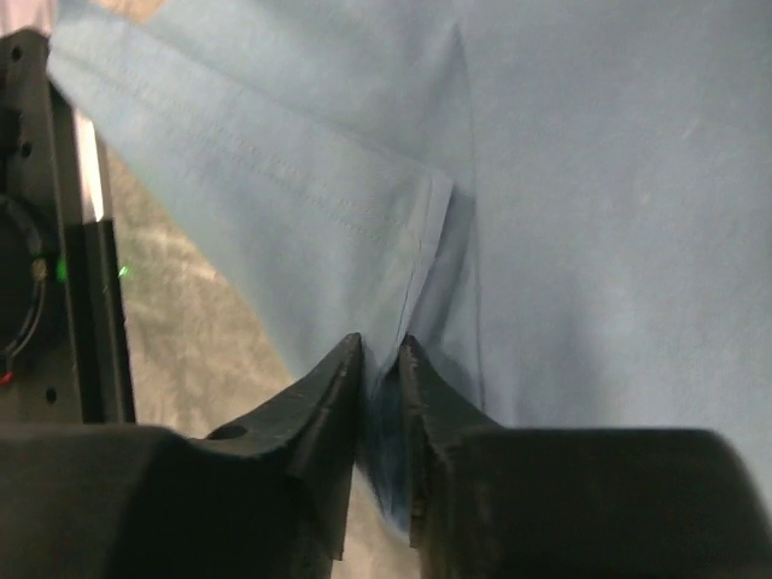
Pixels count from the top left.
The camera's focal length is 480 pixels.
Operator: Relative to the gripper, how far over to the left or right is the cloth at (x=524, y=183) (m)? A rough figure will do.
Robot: right: 0.04 metres
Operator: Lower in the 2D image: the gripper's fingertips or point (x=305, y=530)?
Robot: point (x=305, y=530)
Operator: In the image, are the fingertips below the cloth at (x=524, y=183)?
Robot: yes
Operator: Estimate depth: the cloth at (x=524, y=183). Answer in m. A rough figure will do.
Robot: about 0.14 metres
